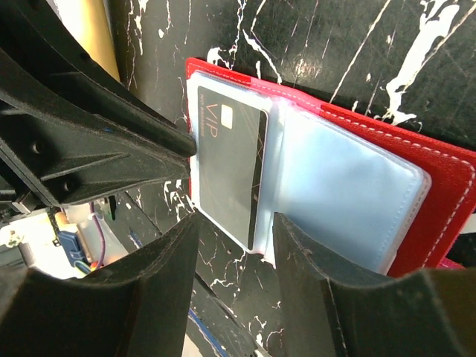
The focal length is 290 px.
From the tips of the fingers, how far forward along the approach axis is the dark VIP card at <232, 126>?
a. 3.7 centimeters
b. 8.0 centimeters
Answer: a.
